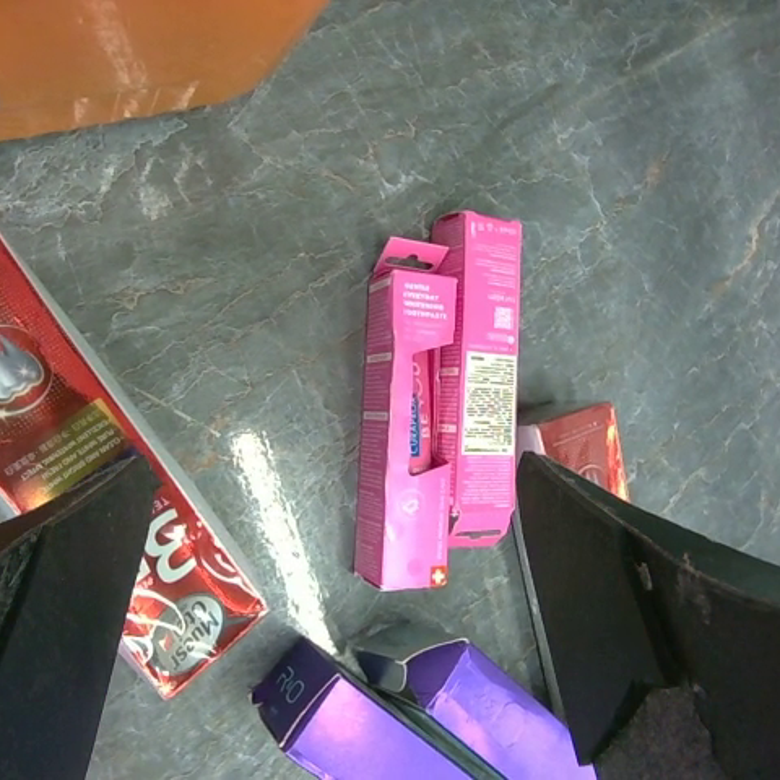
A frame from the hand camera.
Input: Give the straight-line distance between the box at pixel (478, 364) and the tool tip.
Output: Approximately 0.20 m
